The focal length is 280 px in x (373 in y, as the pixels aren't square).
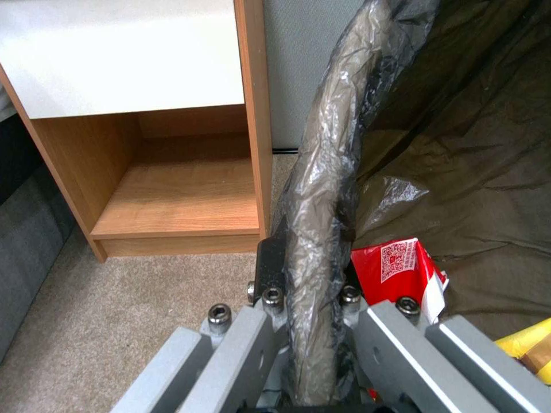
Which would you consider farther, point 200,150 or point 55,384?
point 200,150

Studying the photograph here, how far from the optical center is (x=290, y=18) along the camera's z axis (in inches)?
18.41

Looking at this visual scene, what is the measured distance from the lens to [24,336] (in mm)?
476

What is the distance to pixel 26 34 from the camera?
37.3 centimetres

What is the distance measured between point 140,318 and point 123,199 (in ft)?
0.65

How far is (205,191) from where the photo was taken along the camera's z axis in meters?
0.57

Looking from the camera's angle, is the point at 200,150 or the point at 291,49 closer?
the point at 291,49

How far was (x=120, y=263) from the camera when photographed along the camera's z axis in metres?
0.55

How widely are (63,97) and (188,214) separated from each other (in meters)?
0.24

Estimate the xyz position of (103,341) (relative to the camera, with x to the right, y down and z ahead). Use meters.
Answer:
(-0.289, 0.172, 0.464)

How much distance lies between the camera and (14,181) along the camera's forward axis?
1.525 ft

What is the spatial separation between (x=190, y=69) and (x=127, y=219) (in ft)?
0.90

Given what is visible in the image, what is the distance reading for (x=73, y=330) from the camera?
1.572ft

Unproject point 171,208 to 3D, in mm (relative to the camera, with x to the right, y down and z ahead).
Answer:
(-204, 5, 552)

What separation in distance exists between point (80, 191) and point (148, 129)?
217 mm

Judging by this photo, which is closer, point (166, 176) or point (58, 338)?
point (58, 338)

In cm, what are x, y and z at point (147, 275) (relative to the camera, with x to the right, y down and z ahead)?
(-24.6, 10.1, 53.4)

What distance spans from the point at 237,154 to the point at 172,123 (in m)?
0.18

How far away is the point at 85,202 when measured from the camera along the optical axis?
525 mm

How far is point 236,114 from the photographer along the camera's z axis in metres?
0.67

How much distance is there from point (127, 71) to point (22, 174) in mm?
258
